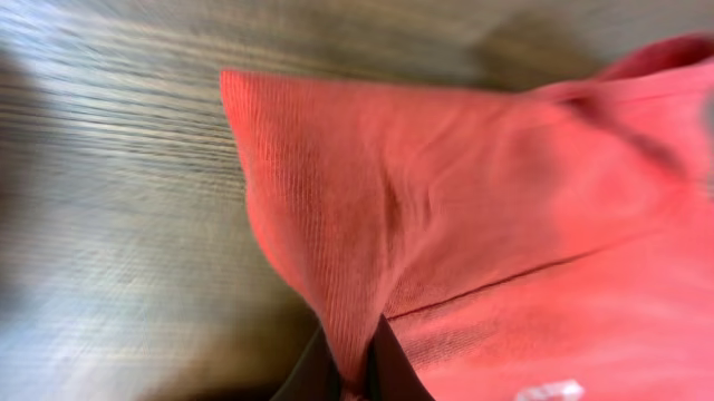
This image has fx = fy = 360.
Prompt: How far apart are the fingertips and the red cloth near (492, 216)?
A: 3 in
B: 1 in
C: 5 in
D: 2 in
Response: A

